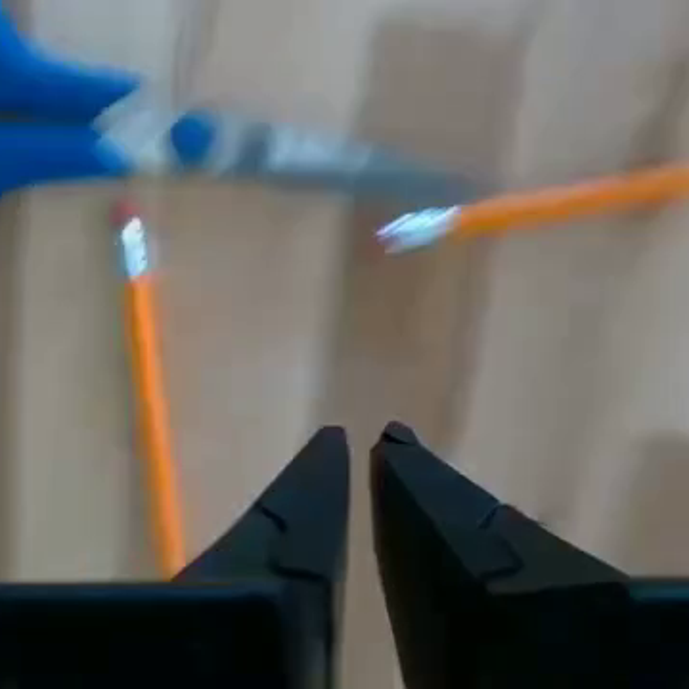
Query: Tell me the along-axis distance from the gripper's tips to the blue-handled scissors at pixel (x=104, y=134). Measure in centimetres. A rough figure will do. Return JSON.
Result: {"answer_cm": 8}
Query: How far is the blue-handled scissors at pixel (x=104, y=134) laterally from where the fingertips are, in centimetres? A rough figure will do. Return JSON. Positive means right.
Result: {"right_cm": -6}
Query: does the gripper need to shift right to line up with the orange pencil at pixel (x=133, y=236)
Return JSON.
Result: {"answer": false}
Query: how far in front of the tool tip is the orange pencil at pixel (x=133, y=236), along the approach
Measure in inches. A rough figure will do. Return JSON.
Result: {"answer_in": 3}
